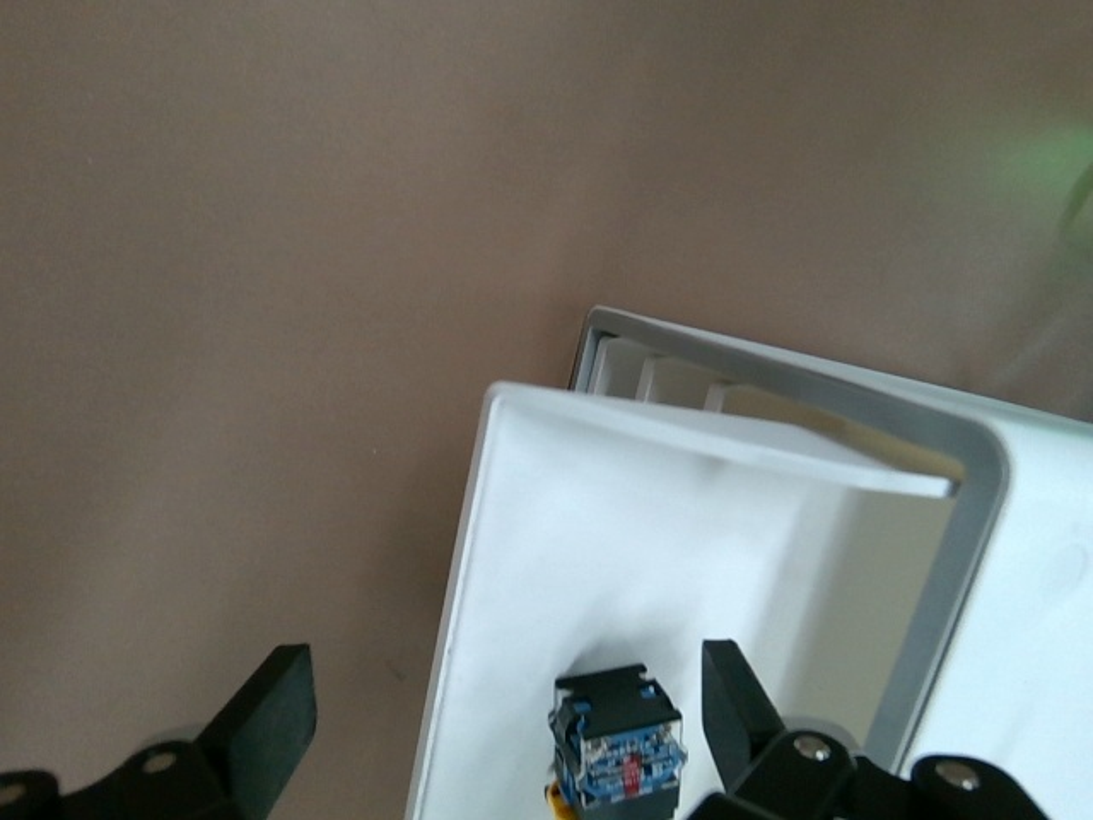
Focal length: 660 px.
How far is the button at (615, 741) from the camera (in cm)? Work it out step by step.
True size ≈ 4.0 cm
Edge pixels: (554, 741), (682, 741)
Size in pixels = 682 − 554 = 128 px
Depth = focal length × true size ÷ size in pixels = 660 × 4.0 ÷ 128 = 20.6 cm
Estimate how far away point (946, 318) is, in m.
0.497
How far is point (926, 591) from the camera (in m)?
0.165
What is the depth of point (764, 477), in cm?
22.1
